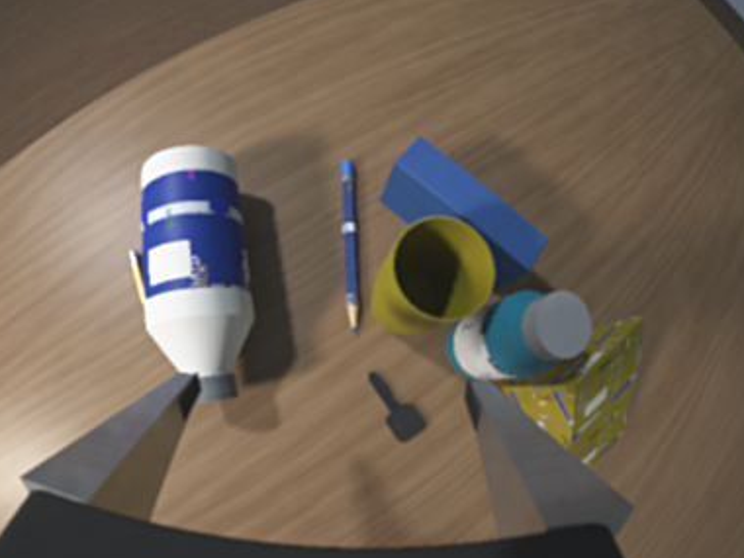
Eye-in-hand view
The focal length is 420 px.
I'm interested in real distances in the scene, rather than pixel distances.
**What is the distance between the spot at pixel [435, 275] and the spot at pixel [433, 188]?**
2 inches

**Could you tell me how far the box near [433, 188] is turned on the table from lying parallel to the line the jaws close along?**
38°

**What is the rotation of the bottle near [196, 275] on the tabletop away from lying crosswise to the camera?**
78°

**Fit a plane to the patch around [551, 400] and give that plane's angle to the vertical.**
0°

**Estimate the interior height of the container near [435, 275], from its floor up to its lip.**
3 inches

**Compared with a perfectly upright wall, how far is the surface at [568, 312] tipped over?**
90°

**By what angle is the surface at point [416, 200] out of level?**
90°

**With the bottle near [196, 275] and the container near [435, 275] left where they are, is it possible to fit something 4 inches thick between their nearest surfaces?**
nope

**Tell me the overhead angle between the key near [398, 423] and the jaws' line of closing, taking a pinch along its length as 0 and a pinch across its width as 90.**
56°

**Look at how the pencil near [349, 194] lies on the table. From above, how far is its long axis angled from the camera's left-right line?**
87°

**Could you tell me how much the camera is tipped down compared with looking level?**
74°

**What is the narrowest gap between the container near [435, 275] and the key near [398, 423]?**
1 inch

